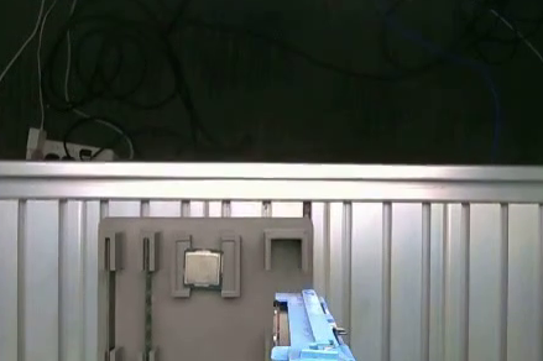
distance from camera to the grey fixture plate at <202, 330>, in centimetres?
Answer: That's 47.0 centimetres.
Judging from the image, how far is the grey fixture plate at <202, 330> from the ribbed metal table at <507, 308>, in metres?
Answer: Somewhere around 0.304 metres.
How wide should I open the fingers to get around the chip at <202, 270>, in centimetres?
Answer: Around 3.4 centimetres across.
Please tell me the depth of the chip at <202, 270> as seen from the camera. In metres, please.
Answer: The camera is 0.459 metres from the chip at <202, 270>.
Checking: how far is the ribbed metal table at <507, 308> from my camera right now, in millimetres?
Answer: The camera is 488 millimetres from the ribbed metal table at <507, 308>.
